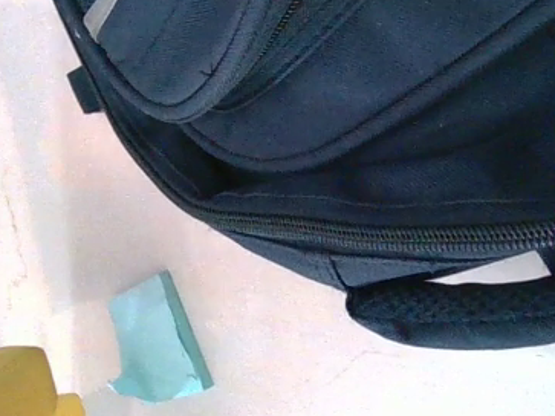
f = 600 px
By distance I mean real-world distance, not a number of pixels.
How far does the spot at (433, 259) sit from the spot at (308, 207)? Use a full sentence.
Taking depth into account, the spot at (308, 207) and the spot at (433, 259) are 42 millimetres apart.

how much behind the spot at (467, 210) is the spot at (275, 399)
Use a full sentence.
Measured from the camera, the spot at (275, 399) sits behind the spot at (467, 210) by 198 millimetres.

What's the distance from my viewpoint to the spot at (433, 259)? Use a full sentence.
The spot at (433, 259) has a depth from the camera of 147 millimetres.

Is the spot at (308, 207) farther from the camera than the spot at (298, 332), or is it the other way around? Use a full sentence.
Comparing the spot at (298, 332) and the spot at (308, 207), the more distant object is the spot at (298, 332).

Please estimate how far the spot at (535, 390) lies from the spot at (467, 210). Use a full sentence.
The Euclidean distance from the spot at (535, 390) to the spot at (467, 210) measures 120 millimetres.

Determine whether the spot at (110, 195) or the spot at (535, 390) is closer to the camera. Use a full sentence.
Of the spot at (110, 195) and the spot at (535, 390), the lower depth value goes to the spot at (535, 390).

